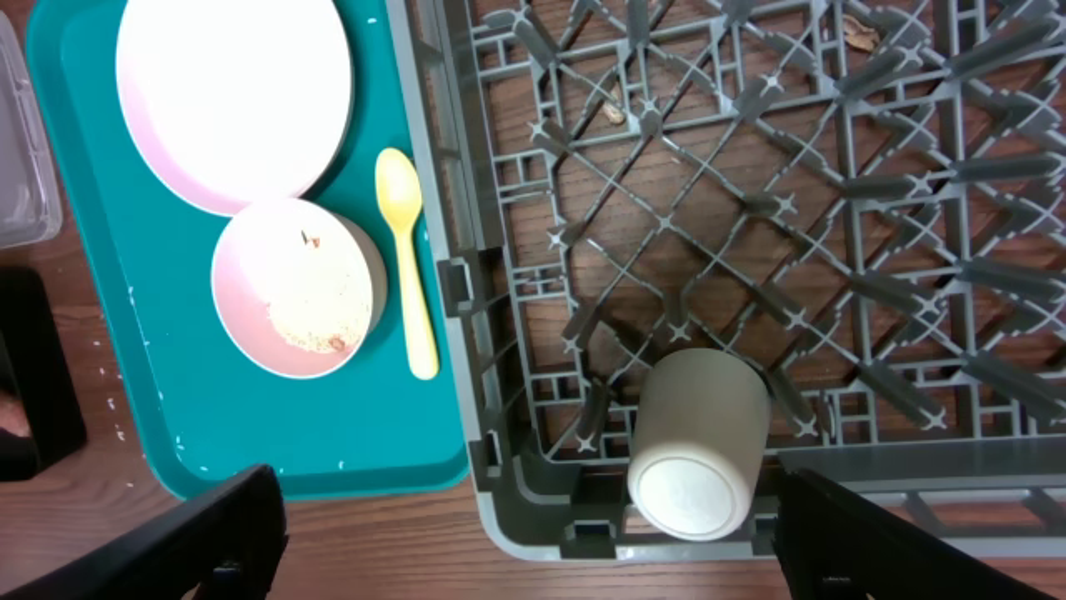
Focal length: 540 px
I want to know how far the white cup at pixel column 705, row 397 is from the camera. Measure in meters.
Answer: about 0.273 m
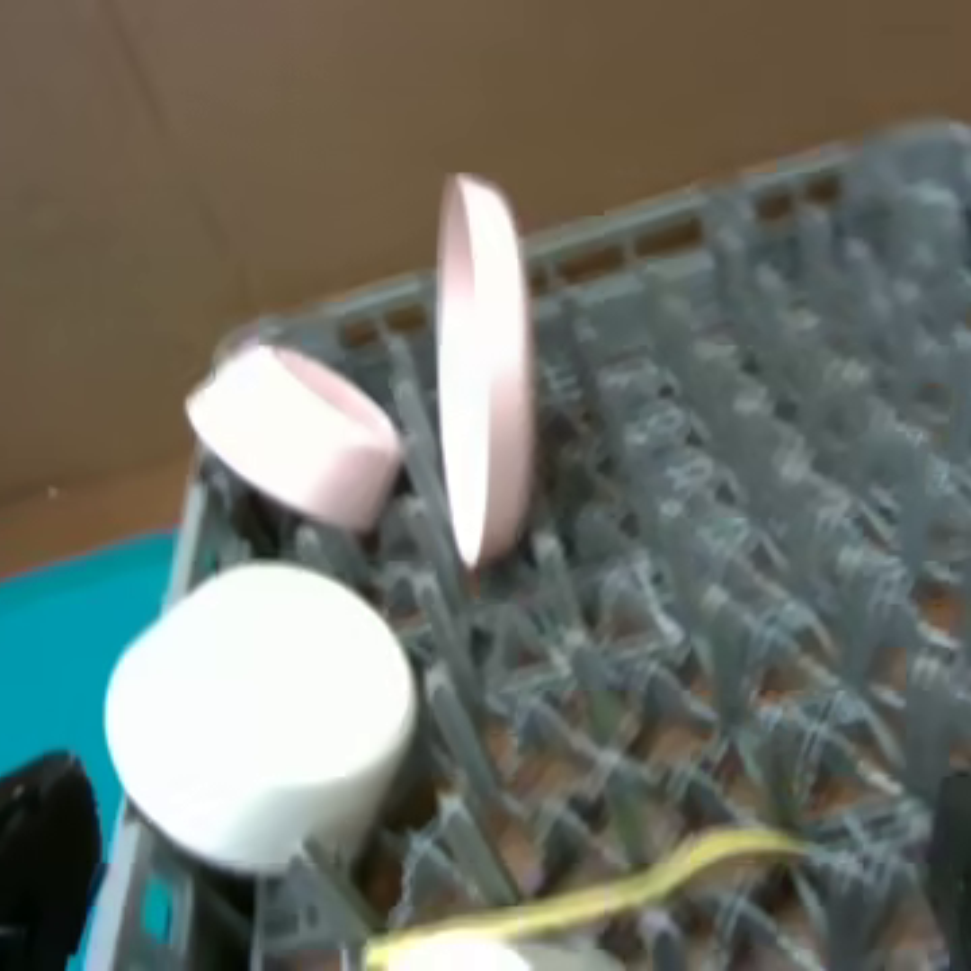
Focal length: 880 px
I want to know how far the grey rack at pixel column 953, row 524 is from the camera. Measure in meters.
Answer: about 0.407 m
